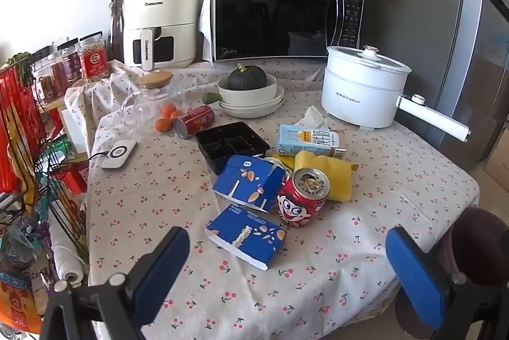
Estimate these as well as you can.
> Would cropping away the right half of this picture keep the crumpled yellow wrapper in view?
No.
> If you swept your gaze across the photo from one side edge to the other, which edge, right or left, should you start from to reach the crumpled yellow wrapper as late as possible?
Left.
